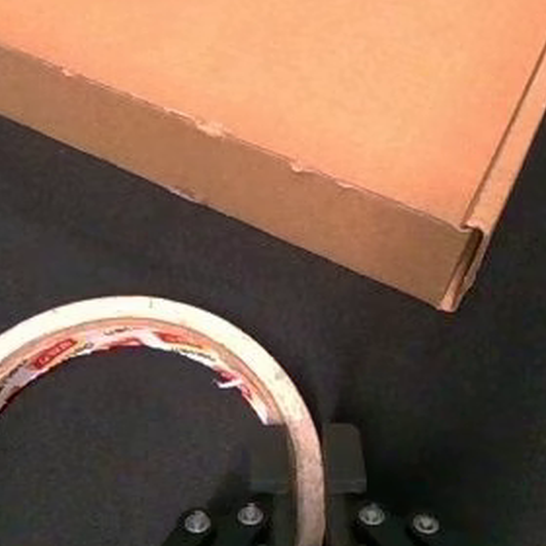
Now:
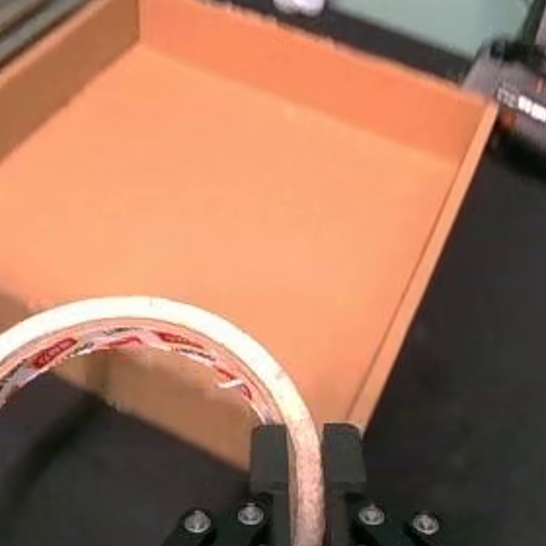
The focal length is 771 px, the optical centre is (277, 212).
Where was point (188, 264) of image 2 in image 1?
[263, 34]
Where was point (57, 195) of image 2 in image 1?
out of view
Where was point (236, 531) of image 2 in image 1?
on the gripper
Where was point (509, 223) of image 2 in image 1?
out of view
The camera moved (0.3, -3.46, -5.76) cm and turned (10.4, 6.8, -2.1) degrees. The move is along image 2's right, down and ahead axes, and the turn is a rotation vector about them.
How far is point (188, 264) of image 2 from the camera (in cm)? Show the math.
Match in image 1: (263, 34)
Lens distortion: small
Corrected for the turn = (263, 34) rotated by (-10.4, -6.8, 2.1) degrees = (176, 174)
Parallax in y = 174 - 264 = -90 px
Pixels from centre = 174 - 212 = -38 px
Depth = (focal length × move down - pixels from centre × move ahead) / parallax = (771 × (-3.46) - (-38) × (-5.76)) / (-90) = (-2667.66 - 218.88) / (-90) = -2886.54 / (-90) = 32.1 cm
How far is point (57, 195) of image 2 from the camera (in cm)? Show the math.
Match in image 1: out of view, so can't triangulate
Depth by eye ≈ 34.0 cm
